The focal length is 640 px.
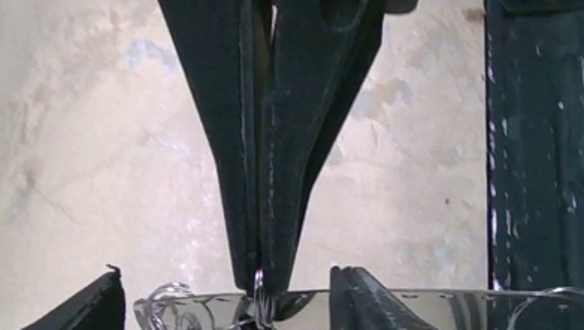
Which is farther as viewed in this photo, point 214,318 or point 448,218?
point 448,218

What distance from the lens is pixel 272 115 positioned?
13.2 cm

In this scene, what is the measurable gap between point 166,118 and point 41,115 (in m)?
0.118

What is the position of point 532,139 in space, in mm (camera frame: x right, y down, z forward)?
(158, -17, 428)

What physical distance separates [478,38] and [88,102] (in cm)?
31.5

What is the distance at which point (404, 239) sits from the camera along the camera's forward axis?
0.423 metres

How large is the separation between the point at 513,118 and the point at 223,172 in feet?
1.116

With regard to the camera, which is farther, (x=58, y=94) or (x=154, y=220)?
(x=58, y=94)

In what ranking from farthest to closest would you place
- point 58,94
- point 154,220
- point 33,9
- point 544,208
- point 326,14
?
1. point 33,9
2. point 58,94
3. point 154,220
4. point 544,208
5. point 326,14

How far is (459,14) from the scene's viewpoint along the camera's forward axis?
0.487 m

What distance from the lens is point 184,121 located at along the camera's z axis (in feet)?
1.647

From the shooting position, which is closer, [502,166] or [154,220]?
[502,166]

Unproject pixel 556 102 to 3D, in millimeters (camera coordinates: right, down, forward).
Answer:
(176, -42, 434)

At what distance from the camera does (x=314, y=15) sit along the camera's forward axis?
4.62 inches

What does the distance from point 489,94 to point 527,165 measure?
59 mm

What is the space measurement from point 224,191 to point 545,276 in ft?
0.989

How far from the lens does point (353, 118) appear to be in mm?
470

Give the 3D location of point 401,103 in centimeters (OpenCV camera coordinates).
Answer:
(7.8, -4.4, 46.6)

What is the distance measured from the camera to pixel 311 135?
0.440ft

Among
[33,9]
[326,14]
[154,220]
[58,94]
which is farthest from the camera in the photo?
[33,9]

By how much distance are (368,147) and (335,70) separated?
0.335 m

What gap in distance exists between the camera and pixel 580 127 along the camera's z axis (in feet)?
1.385

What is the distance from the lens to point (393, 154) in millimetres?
450
